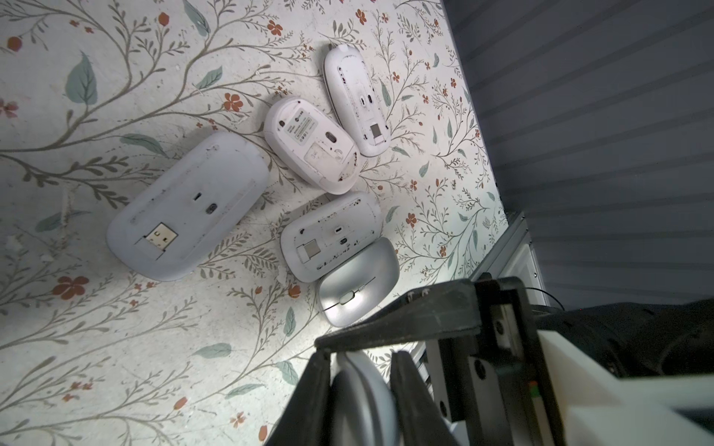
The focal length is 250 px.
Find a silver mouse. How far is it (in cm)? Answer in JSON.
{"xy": [360, 282], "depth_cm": 25.2}
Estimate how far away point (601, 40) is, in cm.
37.6
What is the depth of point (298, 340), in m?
0.232
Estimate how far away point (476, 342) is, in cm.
12.6
